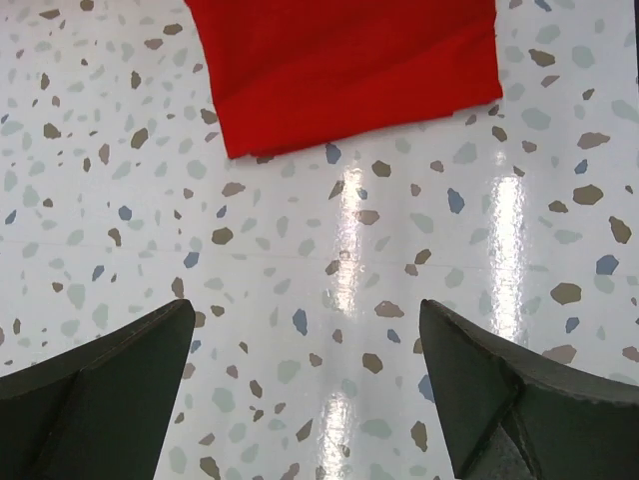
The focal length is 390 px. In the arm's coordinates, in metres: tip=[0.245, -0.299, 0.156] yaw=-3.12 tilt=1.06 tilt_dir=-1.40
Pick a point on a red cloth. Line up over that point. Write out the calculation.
Red cloth: at (307, 74)
Where the gripper would land: (361, 314)
Offset right in the image ~ -0.039 m
Offset up in the image ~ 0.192 m
Image right, in the arm's axes = (cos(yaw), sin(yaw)) = (cos(-3.12), sin(-3.12)) = (-1.000, -0.022)
Image up, in the arm's axes = (-sin(yaw), cos(yaw)) = (0.022, -1.000)
Move = offset right * image right + offset up * image up = -0.039 * (-1.000, -0.022) + 0.192 * (0.022, -1.000) = (0.043, -0.191) m
New position = tip + move = (0.245, -0.299) + (0.043, -0.191) = (0.288, -0.490) m
Distance to move = sqrt(0.043**2 + (-0.191)**2) = 0.196 m
Lined up before the move (within 0.02 m)? 0.196 >= 0.02, so no
